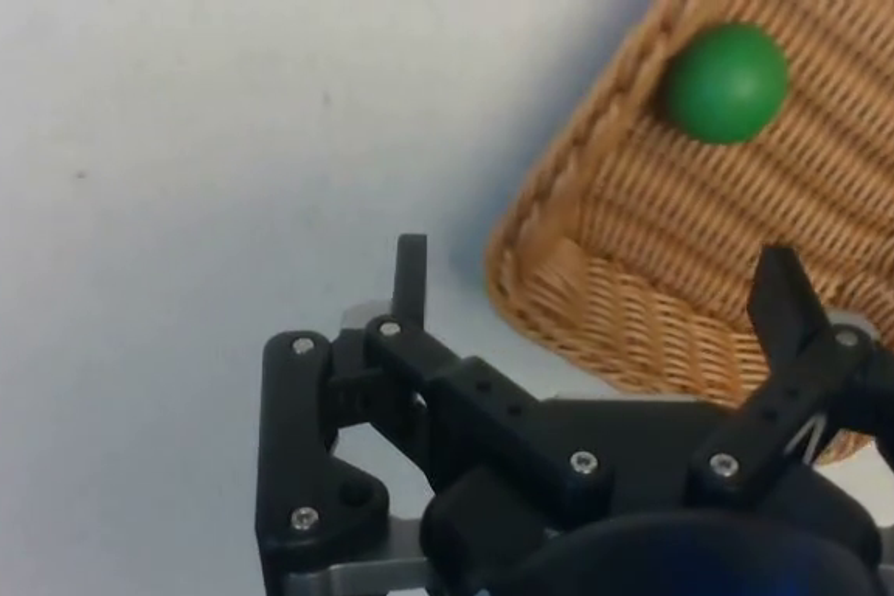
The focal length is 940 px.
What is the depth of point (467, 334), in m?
0.460
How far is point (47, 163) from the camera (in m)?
0.410
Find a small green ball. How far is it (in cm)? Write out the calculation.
Position in the image: (727, 81)
Edges: (687, 46), (765, 124)
Size in pixels = sqrt((765 - 687)^2 + (124 - 46)^2) = 110 px
Physical size ≈ 4.1 cm
Distance = focal length * physical size / size in pixels = 940 * 4.1 / 110 = 35.0 cm
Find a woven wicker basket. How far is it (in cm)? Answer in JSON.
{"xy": [623, 252], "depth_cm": 42.3}
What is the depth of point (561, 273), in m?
0.405
